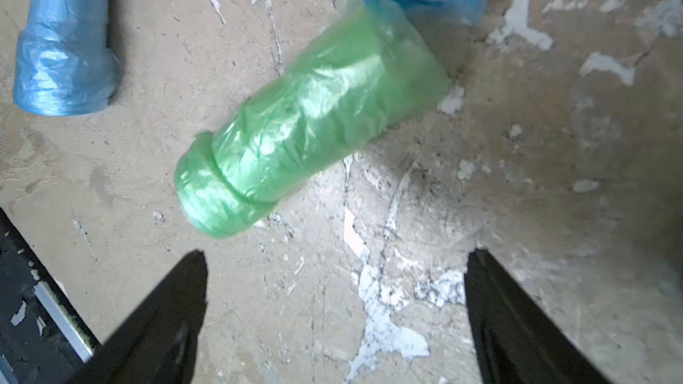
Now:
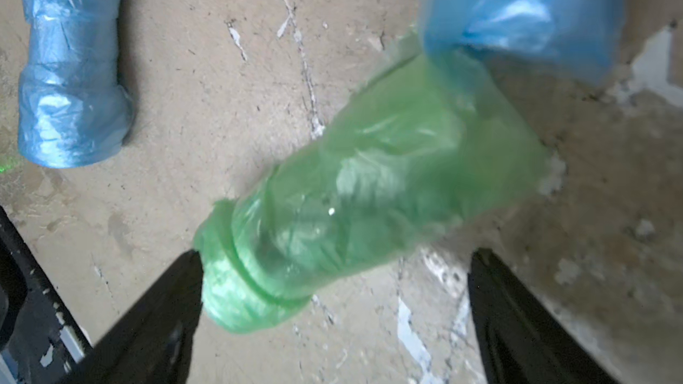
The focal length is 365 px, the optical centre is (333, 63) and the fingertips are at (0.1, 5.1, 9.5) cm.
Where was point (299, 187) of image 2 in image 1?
[268, 104]
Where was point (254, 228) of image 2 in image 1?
[231, 143]
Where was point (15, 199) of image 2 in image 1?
out of view
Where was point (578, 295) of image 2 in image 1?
[473, 186]
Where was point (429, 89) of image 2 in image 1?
[363, 21]
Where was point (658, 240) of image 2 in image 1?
[524, 139]
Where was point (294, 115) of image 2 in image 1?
[264, 67]
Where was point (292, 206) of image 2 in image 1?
[263, 118]
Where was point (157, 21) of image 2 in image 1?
out of view
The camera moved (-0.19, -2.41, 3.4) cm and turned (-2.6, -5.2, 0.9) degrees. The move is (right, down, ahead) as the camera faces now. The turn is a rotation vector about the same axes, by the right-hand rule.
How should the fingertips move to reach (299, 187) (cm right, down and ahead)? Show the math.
In image 1: (268, 104)
Lens distortion: small
With the camera's turn undone = (268, 104) rotated by (2.6, 5.2, -0.9) degrees = (302, 88)
Disparity in y = 88 - 187 = -99 px
Pixels from centre = 88 - 63 = 25 px
Depth = (focal length * move down - pixels from centre * move ahead) / disparity = (365 * (-2.41) - 25 * 3.4) / (-99) = (-879.65 - 85) / (-99) = -964.65 / (-99) = 9.7 cm
Right of the camera ≈ -0.9 cm
Down from the camera ≈ 3.1 cm
Offset = (right, down, depth) - fingertips = (-0.9, 3.1, 9.7) - (0.1, 5.1, 9.5) = (-1.0, -2.0, 0.2) cm
Would closing now pinch that exact spot? maybe
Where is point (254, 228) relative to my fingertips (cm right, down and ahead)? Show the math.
In image 1: (231, 143)
Lens distortion: small
With the camera's turn undone = (231, 143) rotated by (2.6, 5.2, -0.9) degrees = (268, 126)
Disparity in y = 126 - 228 = -102 px
Pixels from centre = 126 - 63 = 63 px
Depth = (focal length * move down - pixels from centre * move ahead) / disparity = (365 * (-2.41) - 63 * 3.4) / (-102) = (-879.65 - 214.2) / (-102) = -1093.85 / (-102) = 10.7 cm
Right of the camera ≈ -2.3 cm
Down from the camera ≈ 4.5 cm
Offset = (right, down, depth) - fingertips = (-2.3, 4.5, 10.7) - (0.1, 5.1, 9.5) = (-2.4, -0.6, 1.2) cm
Would closing now pinch that exact spot? maybe
